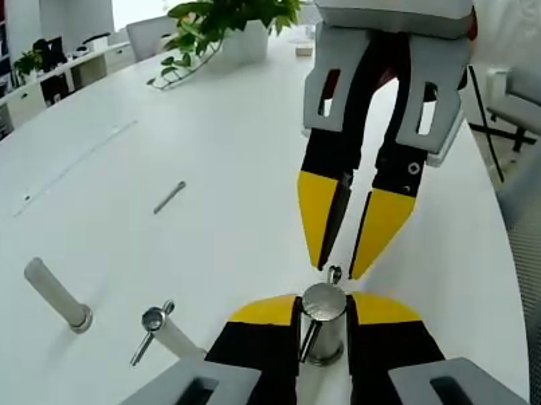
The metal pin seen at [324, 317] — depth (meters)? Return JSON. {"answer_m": 0.113}
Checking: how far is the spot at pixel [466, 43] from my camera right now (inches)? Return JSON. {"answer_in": 3.8}
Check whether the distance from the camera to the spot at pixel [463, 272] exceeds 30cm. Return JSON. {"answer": false}
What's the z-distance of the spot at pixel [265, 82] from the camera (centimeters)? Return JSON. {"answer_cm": 57.6}
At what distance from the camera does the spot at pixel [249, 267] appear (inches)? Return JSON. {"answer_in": 8.5}
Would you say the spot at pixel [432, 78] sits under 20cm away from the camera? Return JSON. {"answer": true}
